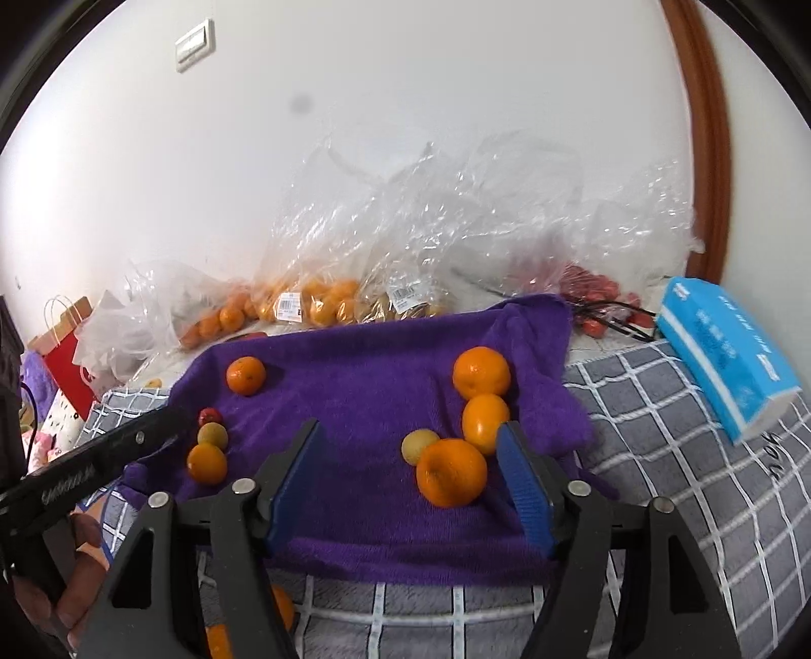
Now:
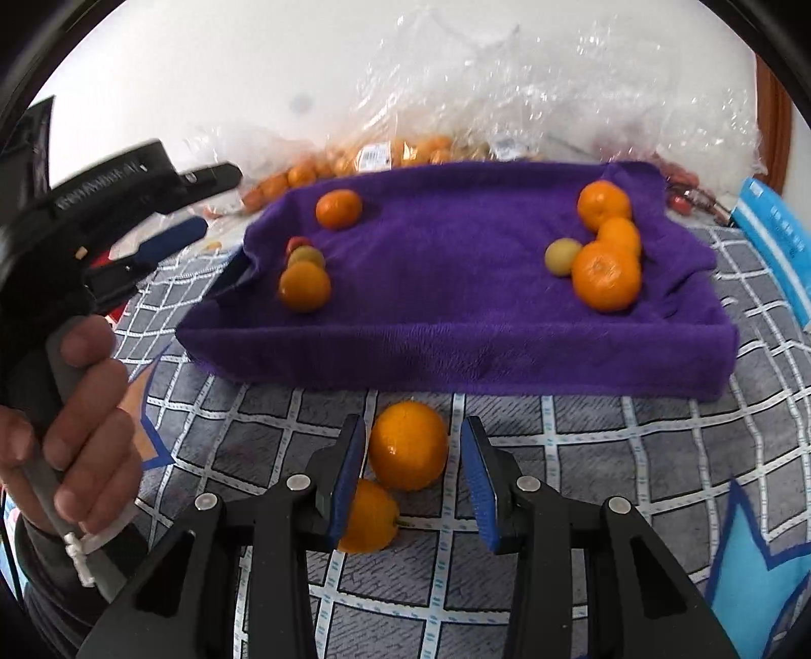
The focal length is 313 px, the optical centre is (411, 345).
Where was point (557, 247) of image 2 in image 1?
[411, 440]
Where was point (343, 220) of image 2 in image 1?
[248, 388]
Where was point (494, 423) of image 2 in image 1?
[337, 600]
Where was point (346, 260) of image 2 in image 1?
[245, 435]
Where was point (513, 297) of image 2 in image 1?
[368, 490]
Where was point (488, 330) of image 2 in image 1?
[308, 547]
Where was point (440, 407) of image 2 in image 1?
[297, 583]
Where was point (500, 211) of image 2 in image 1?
[383, 380]
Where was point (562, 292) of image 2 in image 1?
[414, 485]
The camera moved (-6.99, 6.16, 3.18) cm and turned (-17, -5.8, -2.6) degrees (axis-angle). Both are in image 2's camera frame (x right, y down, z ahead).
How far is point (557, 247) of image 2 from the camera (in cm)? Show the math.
In image 1: (411, 440)
Lens distortion: too large to triangulate
Depth: about 16.8 cm
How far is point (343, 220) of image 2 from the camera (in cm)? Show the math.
In image 1: (248, 388)
Lens distortion: too large to triangulate
Depth: about 25.2 cm
